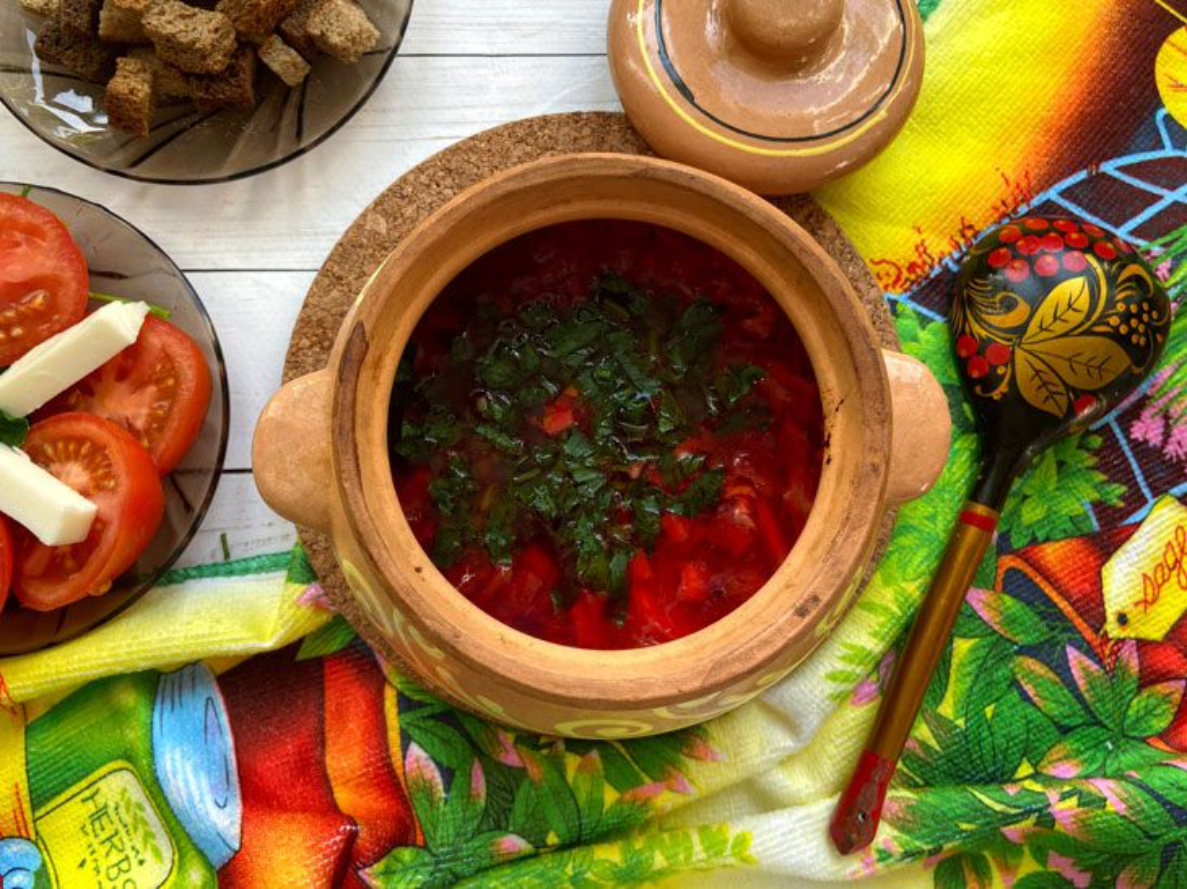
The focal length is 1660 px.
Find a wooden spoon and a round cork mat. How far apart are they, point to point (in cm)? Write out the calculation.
Wooden spoon: at (1025, 397), depth: about 55.7 cm
Round cork mat: at (441, 190), depth: about 55.8 cm
Offset in the image plane: about 20.8 cm
Depth offset = 55.8 - 55.7 = 0.1 cm
Distance = sqrt(offset in the image plane^2 + depth offset^2) = sqrt(20.8^2 + 0.1^2) = 20.8 cm
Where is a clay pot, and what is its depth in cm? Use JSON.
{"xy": [521, 667], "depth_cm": 45.6}
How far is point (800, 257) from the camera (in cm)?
47.2
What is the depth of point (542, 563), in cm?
51.3
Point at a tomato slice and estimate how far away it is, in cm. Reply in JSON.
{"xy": [113, 498], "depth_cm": 52.6}
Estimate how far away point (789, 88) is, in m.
0.55
